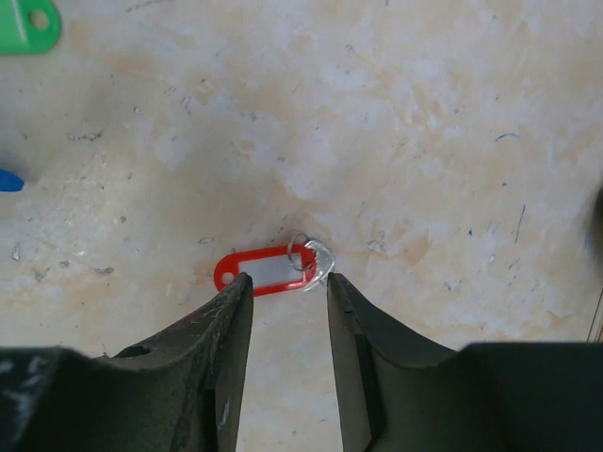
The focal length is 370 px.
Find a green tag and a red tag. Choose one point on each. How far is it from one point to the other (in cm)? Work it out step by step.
Green tag: at (30, 23), depth ≈ 12.7 cm
Red tag: at (268, 266), depth ≈ 17.6 cm
Difference across the image ≈ 11.9 cm
Depth difference = 17.6 - 12.7 = 4.9 cm
Total distance = sqrt(difference across the image^2 + depth difference^2) = sqrt(11.9^2 + 4.9^2) = 12.9 cm
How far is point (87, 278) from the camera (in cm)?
15.0
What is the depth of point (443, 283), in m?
0.215
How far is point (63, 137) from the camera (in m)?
0.138
